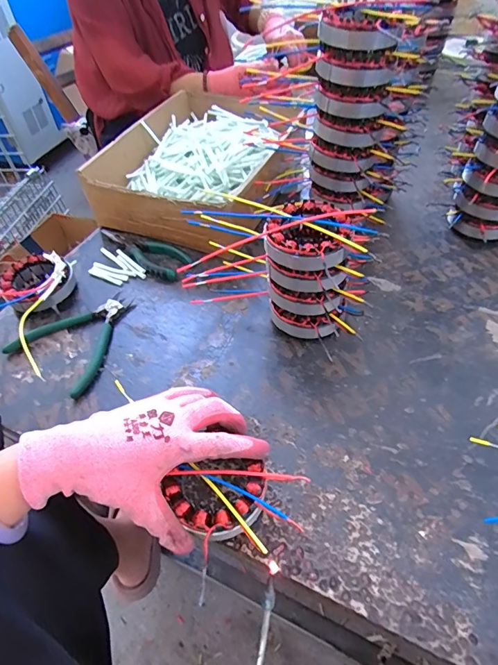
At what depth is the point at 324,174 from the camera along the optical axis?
0.53 m

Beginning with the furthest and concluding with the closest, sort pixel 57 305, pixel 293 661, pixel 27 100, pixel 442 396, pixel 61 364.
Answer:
pixel 27 100
pixel 293 661
pixel 57 305
pixel 61 364
pixel 442 396

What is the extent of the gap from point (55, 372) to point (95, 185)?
26.6 cm

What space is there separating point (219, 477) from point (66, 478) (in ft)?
0.38

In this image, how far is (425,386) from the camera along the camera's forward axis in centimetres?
42.1

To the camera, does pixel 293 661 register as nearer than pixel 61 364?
No

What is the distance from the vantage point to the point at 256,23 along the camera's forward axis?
95.6 cm

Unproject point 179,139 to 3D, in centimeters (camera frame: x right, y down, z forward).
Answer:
(-11.5, -32.0, 67.4)

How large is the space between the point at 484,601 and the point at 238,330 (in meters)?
0.33

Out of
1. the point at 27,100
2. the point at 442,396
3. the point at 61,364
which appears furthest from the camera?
the point at 27,100

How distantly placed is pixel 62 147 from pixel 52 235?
960 mm

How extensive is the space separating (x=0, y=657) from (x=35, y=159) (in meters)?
2.02

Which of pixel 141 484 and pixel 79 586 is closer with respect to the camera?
pixel 141 484

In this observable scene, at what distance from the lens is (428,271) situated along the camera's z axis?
0.54 m

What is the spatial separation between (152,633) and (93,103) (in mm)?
1174

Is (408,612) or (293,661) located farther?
(293,661)

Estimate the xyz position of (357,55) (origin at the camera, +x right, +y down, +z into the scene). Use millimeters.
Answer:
(115, -292, 428)

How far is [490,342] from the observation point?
455 mm

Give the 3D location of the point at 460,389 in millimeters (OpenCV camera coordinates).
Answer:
(217, 58, 417)

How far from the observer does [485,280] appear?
52.6 centimetres

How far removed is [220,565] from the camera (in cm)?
69.1

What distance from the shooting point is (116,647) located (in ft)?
2.43

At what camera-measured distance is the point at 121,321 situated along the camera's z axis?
499 mm
